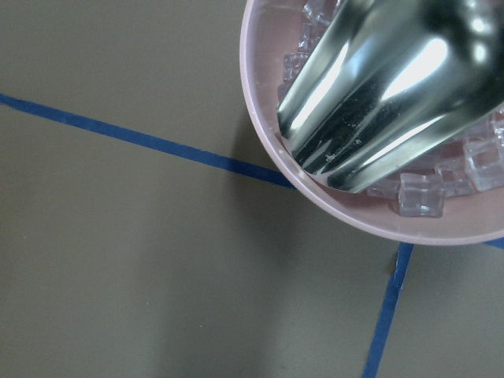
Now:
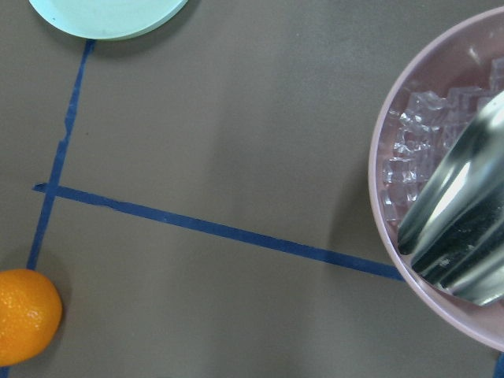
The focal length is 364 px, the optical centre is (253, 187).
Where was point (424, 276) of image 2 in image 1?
[305, 168]
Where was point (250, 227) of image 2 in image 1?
[152, 131]
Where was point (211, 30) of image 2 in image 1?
out of view
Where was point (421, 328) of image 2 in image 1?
[317, 240]
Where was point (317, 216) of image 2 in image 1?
[222, 122]
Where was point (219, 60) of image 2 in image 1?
out of view
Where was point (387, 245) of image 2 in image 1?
[254, 118]
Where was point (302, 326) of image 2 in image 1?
[198, 234]
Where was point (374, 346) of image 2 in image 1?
[269, 256]
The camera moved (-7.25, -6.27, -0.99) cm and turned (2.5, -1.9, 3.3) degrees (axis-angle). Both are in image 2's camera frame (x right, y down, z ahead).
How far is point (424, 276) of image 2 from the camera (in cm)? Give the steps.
Same point in image 1: (305, 168)
Lens distortion: small
With the camera's turn undone = (305, 168) rotated by (-2.5, 1.9, -3.3) degrees = (317, 181)
Shift in x = 317 - 424 = -107 px
Pixels from centre = 317 - 253 = 64 px
Depth = (focal length * move right - pixels from centre * move ahead) / shift = (364 * (-7.25) - 64 * (-0.99)) / (-107) = (-2639 - (-63.36)) / (-107) = -2575.64 / (-107) = 24.1 cm
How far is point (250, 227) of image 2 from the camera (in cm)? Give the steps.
Same point in image 1: (152, 131)
Lens distortion: small
With the camera's turn undone = (152, 131) rotated by (-2.5, 1.9, -3.3) degrees = (163, 153)
Shift in x = 163 - 250 = -87 px
Pixels from centre = 163 - 253 = -90 px
Depth = (focal length * move right - pixels from centre * move ahead) / shift = (364 * (-7.25) - (-90) * (-0.99)) / (-87) = (-2639 - 89.1) / (-87) = -2728.1 / (-87) = 31.4 cm
